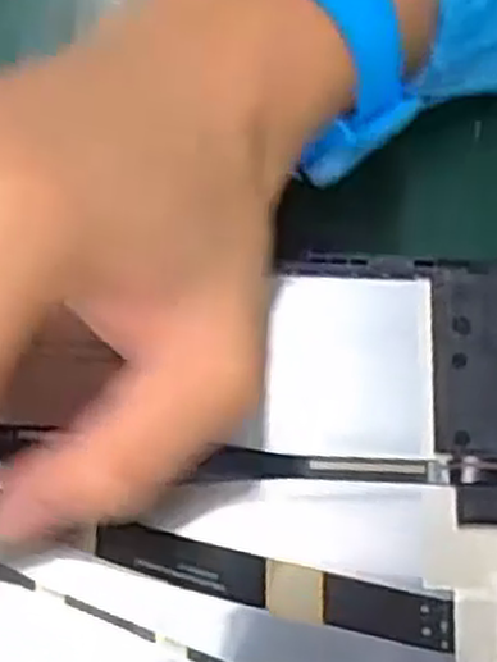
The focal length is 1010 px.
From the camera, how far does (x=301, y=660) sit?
0.829 ft

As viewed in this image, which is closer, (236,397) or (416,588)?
(236,397)

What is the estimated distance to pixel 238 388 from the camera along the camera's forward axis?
23.0 centimetres

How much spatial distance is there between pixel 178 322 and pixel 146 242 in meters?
0.02

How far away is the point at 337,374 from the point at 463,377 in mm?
89

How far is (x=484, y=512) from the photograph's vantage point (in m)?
0.27

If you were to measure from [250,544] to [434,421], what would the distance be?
2.36 inches

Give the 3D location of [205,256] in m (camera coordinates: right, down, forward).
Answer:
(-0.010, -0.016, 0.223)

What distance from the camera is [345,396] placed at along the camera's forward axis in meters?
0.37

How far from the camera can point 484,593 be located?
262 mm

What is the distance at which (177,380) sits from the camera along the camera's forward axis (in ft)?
0.74

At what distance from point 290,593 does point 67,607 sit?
2.31 inches

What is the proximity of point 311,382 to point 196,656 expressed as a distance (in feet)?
0.45

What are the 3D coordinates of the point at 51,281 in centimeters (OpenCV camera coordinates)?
(-4.0, -1.0, 20.8)

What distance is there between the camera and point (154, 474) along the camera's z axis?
22.5 centimetres

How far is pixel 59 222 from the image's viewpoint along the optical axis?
0.21m

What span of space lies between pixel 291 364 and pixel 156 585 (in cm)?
13.0

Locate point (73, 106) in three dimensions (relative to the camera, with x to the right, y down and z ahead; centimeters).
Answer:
(-3.9, -4.9, 23.2)

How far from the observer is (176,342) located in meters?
0.22

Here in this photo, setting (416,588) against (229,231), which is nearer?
(229,231)

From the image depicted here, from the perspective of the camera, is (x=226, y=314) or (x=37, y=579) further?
(x=37, y=579)
